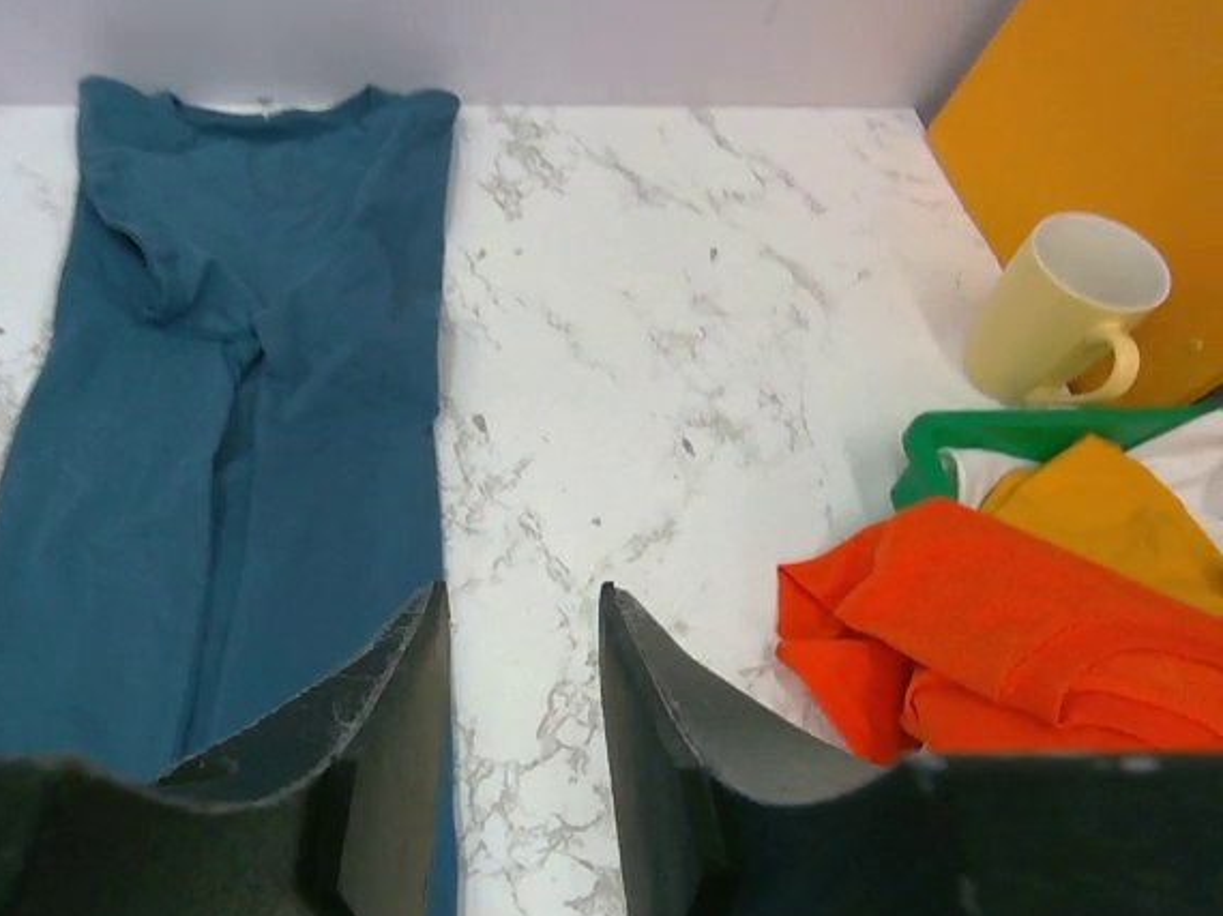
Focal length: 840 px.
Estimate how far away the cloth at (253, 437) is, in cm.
48.9
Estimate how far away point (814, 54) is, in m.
0.67
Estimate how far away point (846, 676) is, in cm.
41.3
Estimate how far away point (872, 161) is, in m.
0.68
